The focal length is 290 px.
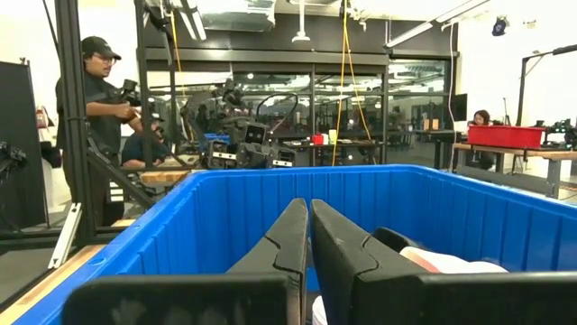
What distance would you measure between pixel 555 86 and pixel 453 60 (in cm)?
216.9

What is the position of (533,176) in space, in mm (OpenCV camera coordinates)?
(2407, 160, 2843)

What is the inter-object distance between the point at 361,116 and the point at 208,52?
2876mm

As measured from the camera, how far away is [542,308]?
37 millimetres

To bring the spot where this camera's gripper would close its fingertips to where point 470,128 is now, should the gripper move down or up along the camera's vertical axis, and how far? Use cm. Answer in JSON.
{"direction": "up", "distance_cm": 38.6}

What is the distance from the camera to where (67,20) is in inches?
26.11

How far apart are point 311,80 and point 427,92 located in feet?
7.317

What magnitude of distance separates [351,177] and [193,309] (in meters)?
0.546

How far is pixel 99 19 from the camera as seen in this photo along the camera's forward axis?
11.791ft

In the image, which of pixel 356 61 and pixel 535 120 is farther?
pixel 356 61

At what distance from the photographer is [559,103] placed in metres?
3.504

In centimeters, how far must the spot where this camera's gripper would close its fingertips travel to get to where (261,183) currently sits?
43.6

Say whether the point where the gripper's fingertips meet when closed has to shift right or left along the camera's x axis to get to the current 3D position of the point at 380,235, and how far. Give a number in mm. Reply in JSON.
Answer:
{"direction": "right", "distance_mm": 134}

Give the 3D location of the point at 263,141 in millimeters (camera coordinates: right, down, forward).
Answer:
(-48, -40, 627)

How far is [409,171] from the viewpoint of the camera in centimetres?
57.3

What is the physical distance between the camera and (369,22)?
5.221 meters

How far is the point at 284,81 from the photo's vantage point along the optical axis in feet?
17.124

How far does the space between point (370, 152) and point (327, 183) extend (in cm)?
489.5

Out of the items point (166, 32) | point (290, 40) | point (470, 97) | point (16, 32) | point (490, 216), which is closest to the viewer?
point (490, 216)

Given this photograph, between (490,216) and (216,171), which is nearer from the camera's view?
(490,216)

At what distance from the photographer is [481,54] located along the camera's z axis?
510.2 cm

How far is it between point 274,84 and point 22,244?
4.784m

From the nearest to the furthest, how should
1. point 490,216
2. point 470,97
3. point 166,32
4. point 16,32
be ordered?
point 490,216 → point 166,32 → point 16,32 → point 470,97

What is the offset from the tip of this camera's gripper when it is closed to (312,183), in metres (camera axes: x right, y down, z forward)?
(0.038, 0.026, 0.445)

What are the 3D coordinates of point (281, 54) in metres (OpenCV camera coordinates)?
(-0.083, -1.832, 5.119)

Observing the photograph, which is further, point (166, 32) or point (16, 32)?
point (16, 32)

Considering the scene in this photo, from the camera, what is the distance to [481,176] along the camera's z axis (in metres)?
3.237
